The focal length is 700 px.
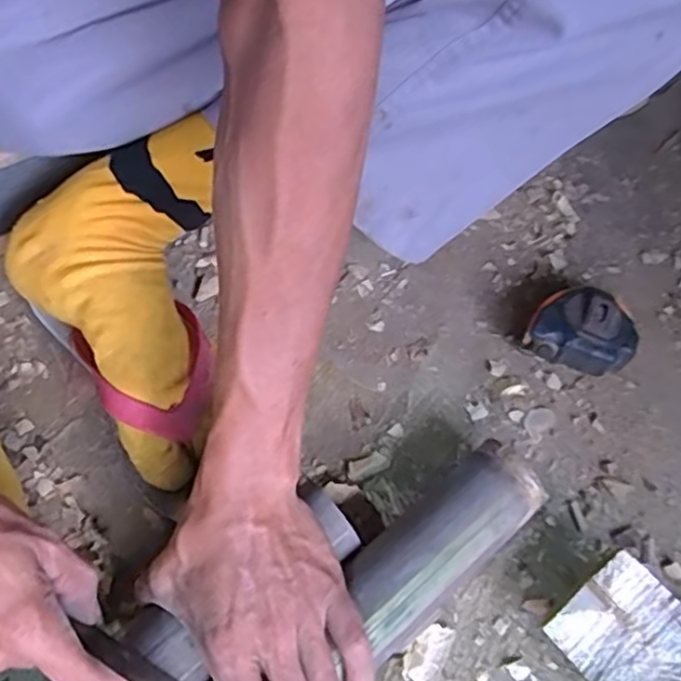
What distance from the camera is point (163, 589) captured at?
1.180 feet

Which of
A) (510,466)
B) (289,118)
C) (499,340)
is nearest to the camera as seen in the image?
(289,118)

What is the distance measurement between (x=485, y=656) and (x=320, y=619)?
0.11 metres

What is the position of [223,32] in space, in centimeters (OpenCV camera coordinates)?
(-4.5, -11.8, 26.6)

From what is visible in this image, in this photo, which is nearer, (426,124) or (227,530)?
(227,530)

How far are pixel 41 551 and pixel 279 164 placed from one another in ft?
0.67

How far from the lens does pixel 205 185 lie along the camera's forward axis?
1.349 ft

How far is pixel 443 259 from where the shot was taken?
0.53m

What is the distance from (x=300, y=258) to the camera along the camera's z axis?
0.976ft

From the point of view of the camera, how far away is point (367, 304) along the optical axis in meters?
0.51

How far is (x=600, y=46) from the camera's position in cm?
34.9

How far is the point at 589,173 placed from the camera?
0.56m

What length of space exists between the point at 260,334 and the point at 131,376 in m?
0.13

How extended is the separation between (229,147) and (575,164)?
0.37 m

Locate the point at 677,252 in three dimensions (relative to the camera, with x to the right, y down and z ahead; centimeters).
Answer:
(25.5, -6.6, 52.5)

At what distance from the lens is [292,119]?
0.27 meters

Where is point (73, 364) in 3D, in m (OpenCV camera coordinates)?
(-0.186, 0.017, 0.485)

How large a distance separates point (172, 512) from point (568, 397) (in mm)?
270

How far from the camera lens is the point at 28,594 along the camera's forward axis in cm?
30.0

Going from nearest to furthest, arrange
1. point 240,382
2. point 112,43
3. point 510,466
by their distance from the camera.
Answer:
point 240,382 < point 112,43 < point 510,466

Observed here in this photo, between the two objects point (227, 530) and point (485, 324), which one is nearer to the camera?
point (227, 530)

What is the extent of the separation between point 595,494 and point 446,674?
14.6 centimetres

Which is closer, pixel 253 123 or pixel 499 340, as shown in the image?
pixel 253 123
